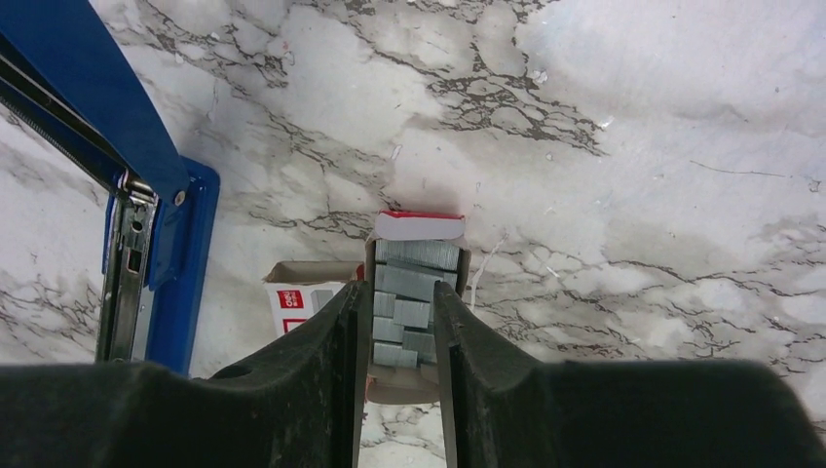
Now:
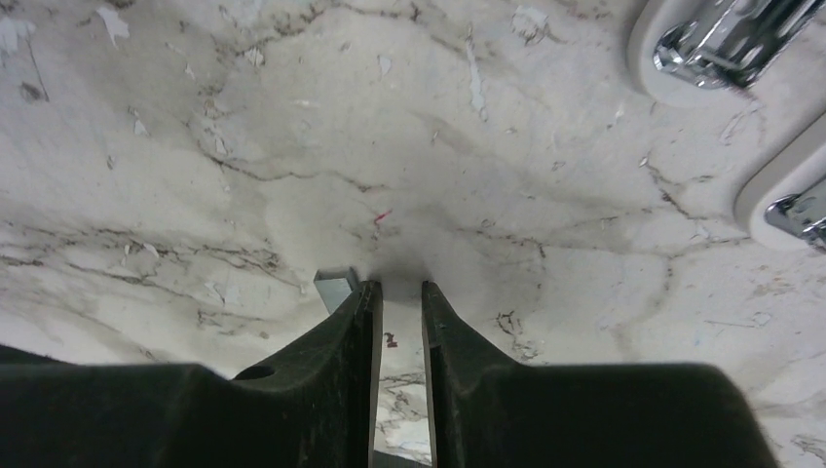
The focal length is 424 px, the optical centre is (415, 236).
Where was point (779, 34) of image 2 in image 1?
out of view
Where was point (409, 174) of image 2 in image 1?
out of view
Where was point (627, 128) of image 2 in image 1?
out of view
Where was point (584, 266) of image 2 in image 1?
out of view
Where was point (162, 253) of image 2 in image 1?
out of view
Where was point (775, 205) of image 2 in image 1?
out of view
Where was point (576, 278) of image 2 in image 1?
out of view
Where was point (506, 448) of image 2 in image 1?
on the gripper
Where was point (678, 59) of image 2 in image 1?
out of view
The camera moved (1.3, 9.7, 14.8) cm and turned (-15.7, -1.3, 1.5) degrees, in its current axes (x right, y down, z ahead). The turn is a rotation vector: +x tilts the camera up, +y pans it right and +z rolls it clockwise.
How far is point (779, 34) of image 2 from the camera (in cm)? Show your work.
Match in image 1: out of view, so can't triangulate
Depth ≈ 7.8 cm
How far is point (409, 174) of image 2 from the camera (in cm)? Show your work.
Match in image 1: out of view, so can't triangulate
Depth ≈ 12.2 cm
